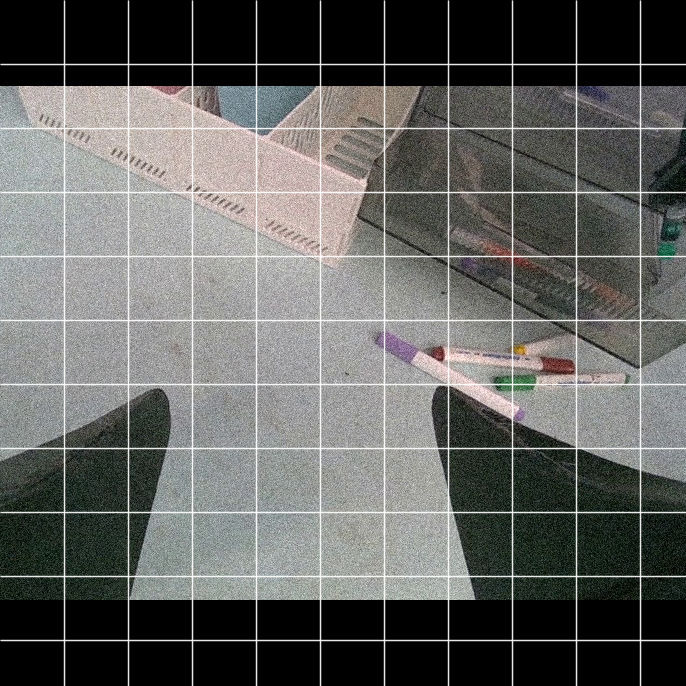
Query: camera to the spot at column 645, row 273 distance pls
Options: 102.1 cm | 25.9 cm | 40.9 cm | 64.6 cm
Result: 40.9 cm
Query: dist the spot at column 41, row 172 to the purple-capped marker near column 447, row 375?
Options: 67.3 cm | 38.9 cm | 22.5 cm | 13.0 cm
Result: 38.9 cm
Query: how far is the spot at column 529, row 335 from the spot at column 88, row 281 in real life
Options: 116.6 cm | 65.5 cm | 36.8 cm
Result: 36.8 cm
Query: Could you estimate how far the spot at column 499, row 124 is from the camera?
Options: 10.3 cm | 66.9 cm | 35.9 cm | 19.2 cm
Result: 35.9 cm
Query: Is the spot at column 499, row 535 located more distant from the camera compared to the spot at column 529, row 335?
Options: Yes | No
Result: No
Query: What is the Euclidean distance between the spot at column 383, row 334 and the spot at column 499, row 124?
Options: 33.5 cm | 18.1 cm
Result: 18.1 cm
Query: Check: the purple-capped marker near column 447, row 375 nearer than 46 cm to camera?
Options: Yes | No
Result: Yes
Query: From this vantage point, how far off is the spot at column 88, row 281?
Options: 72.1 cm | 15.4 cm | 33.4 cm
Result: 33.4 cm
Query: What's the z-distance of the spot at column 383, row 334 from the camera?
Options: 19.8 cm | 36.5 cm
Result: 36.5 cm
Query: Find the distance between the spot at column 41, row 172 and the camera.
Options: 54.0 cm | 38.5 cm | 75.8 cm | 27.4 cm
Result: 38.5 cm
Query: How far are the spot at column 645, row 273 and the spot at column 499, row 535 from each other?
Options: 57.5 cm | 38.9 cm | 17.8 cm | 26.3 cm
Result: 38.9 cm
